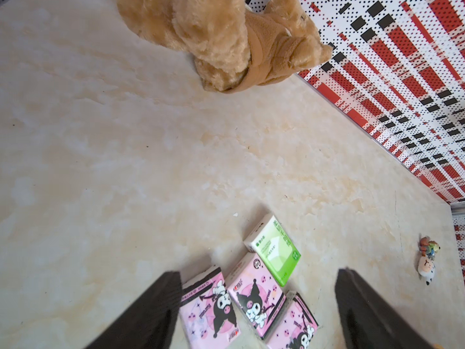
**Question:** Turn the image a quarter turn counterclockwise. Which of the pink pack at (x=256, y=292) or the brown plush bear would then be further right?
**Answer:** the pink pack

**Question:** Which of the brown plush bear or the pink pack sits with a smaller gap to the image's lower border?
**Answer:** the pink pack

